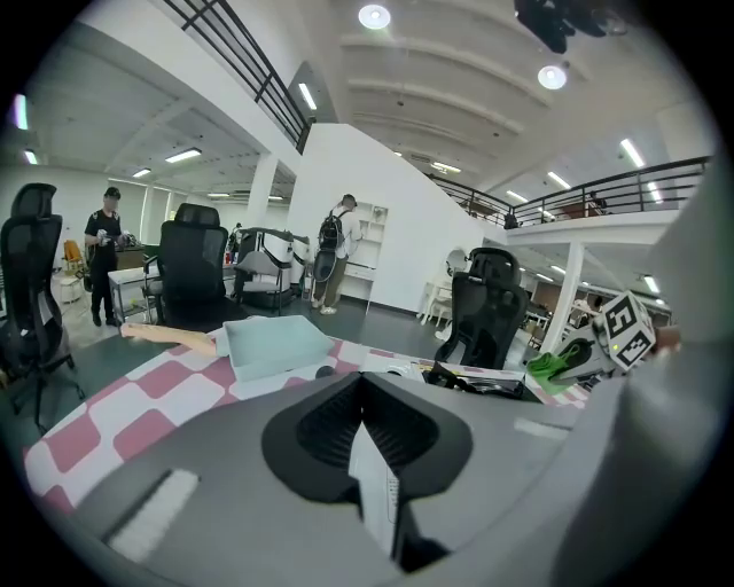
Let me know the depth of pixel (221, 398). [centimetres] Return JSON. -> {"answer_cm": 18}
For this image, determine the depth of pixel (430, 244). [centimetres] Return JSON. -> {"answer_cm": 304}
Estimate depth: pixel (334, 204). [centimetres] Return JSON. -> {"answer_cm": 302}
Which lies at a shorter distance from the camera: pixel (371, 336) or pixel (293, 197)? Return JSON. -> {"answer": "pixel (371, 336)"}
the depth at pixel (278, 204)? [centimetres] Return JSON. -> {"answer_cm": 462}
